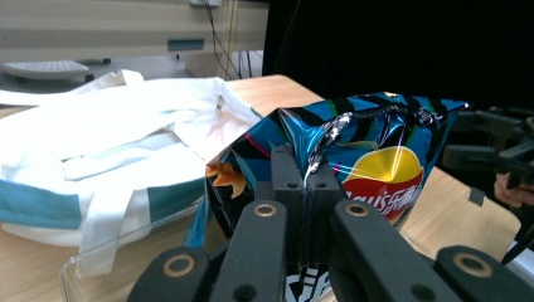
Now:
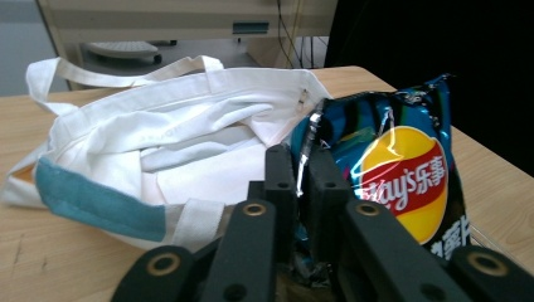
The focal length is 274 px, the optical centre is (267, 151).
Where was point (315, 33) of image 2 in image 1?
[250, 47]
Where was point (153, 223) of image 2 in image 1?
[68, 210]
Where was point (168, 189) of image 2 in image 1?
hidden
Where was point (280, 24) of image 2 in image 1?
[215, 40]
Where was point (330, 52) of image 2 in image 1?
[265, 64]
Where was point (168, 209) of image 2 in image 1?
[81, 196]
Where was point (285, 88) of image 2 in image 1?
[203, 95]
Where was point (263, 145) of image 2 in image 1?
[189, 149]
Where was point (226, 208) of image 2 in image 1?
[135, 193]
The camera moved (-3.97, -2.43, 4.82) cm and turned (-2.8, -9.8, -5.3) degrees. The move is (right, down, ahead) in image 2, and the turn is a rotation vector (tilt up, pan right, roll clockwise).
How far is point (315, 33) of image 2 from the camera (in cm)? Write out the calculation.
Match in image 1: (250, 47)
Lens distortion: small
With the camera's turn undone = (250, 47) rotated by (2.8, 9.8, 5.3) degrees = (308, 32)
Shift in x = 308 − 315 = -7 px, too small to triangulate
Depth ≈ 166.7 cm
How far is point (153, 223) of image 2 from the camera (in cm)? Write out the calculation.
Match in image 1: (68, 210)
Lens distortion: small
With the camera's turn undone = (68, 210) rotated by (2.8, 9.8, 5.3) degrees = (130, 176)
Shift in y = 176 − 223 = -47 px
Pixels from centre = 176 − 151 = 25 px
Depth = (focal length × move down − pixels from centre × move ahead) ÷ shift = (274 × (-2.43) − 25 × 4.82) ÷ (-47) = (-665.82 − 120.5) ÷ (-47) = -786.32 ÷ (-47) = 16.7 cm
